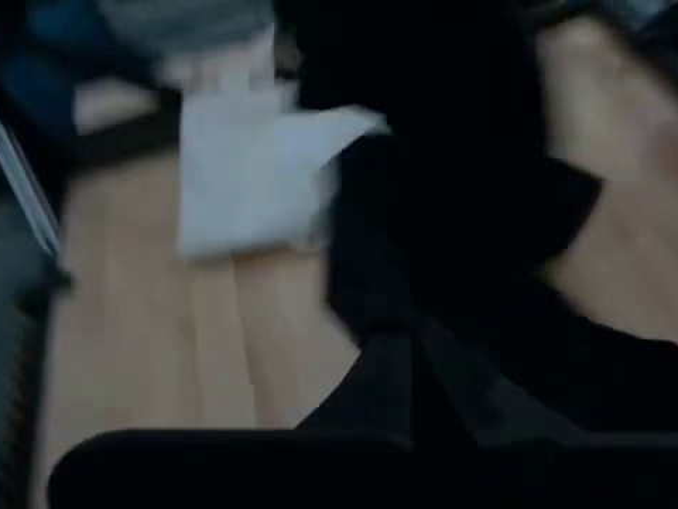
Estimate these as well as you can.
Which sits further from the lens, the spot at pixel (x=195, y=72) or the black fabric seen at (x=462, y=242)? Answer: Farther: the spot at pixel (x=195, y=72)
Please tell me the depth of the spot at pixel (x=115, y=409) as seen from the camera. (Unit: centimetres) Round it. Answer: Approximately 42 centimetres.
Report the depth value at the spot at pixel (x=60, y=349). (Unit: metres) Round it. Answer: 0.47 metres from the camera.
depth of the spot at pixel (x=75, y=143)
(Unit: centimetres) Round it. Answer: I'd say 63 centimetres.
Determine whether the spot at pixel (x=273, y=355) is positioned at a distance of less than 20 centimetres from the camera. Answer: no
